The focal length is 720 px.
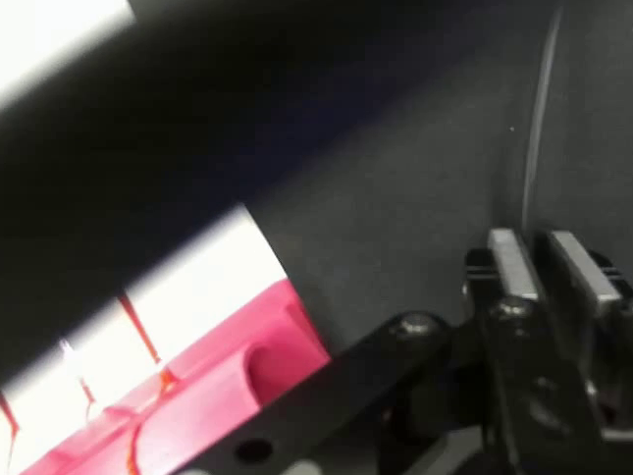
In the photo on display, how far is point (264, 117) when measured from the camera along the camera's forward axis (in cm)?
19.3

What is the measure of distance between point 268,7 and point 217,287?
80mm

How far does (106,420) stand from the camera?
22.8cm

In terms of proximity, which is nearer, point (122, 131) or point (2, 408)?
point (122, 131)

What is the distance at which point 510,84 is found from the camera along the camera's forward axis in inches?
6.75

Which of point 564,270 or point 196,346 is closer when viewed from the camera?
point 564,270

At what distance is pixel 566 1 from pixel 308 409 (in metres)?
0.116

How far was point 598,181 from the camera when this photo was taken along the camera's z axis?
0.172 metres

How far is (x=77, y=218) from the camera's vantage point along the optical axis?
0.220m

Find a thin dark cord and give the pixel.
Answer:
(537, 116)

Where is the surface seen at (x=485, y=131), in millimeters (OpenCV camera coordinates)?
(43, -27, 177)

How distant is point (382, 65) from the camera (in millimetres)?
179

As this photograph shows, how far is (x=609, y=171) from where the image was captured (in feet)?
0.559

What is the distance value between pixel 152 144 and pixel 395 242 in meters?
0.073

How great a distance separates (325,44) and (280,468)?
0.119m

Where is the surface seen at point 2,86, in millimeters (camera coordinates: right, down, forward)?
(-88, -43, 215)

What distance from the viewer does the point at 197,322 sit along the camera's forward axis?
217 mm

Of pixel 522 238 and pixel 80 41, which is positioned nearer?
pixel 522 238
